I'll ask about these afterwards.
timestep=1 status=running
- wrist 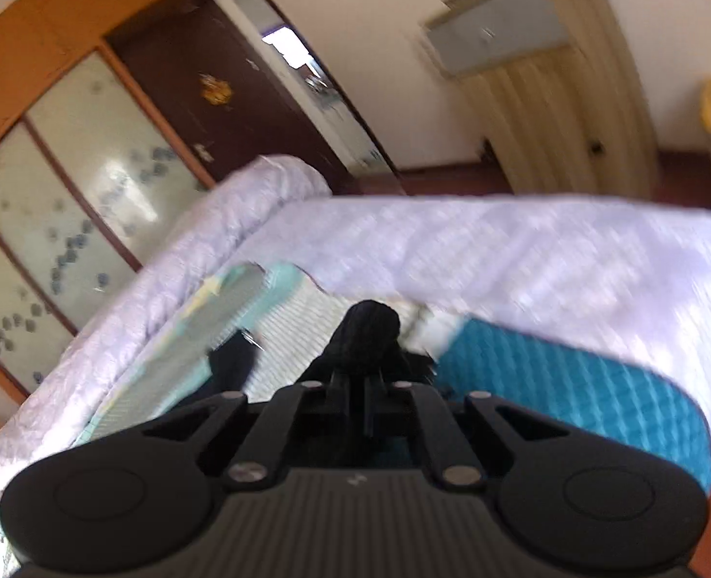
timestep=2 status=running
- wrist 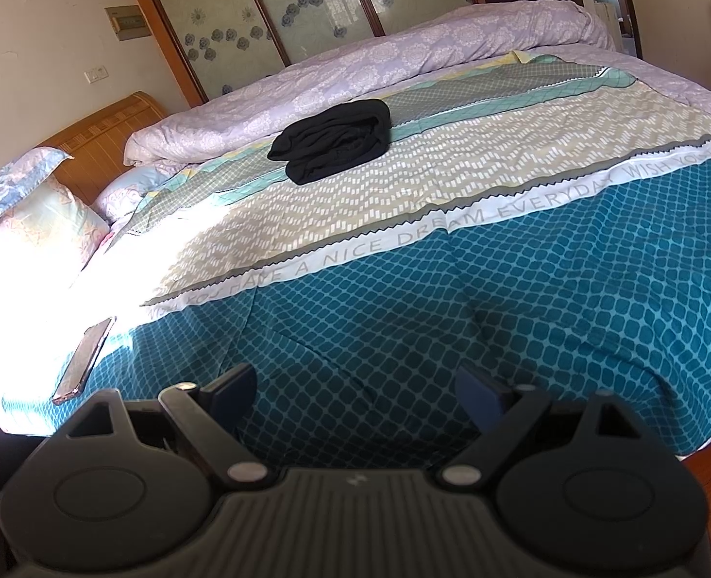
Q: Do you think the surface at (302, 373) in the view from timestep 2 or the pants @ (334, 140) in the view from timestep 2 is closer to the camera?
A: The surface at (302, 373) in the view from timestep 2.
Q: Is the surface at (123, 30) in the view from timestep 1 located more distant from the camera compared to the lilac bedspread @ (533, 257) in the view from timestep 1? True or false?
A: True.
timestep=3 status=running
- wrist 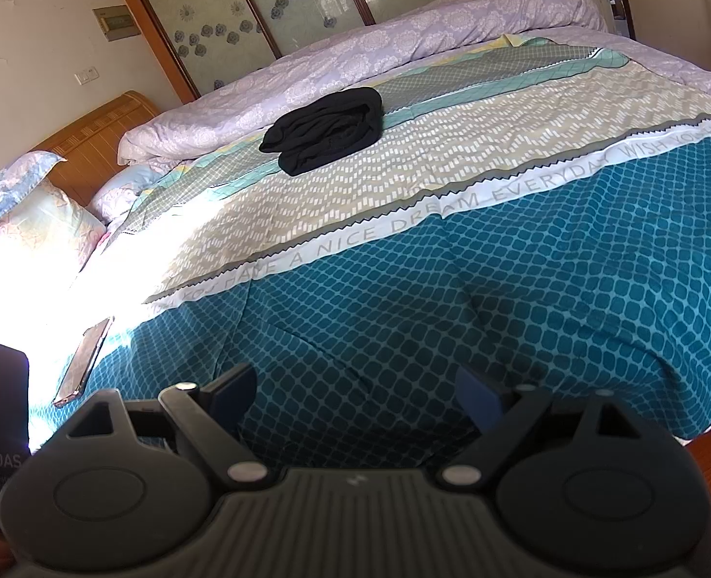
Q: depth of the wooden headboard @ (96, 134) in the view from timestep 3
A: 1.27 metres.
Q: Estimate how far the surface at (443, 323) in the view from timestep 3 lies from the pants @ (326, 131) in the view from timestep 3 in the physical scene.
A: 0.43 metres.
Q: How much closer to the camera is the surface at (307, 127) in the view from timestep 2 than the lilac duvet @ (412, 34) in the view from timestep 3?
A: 0.34 metres.
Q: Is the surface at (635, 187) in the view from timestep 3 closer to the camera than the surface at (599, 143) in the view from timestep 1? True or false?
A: True.
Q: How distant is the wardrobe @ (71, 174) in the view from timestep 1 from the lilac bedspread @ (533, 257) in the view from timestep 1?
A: 2.27 metres.
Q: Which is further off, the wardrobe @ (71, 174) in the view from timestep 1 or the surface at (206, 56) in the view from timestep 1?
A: The surface at (206, 56) in the view from timestep 1.
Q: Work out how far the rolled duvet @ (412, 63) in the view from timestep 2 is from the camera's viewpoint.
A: 0.96 metres.
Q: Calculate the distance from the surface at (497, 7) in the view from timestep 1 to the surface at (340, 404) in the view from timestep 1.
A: 0.84 metres.
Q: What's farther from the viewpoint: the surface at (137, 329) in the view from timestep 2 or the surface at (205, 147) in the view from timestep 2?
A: The surface at (205, 147) in the view from timestep 2.
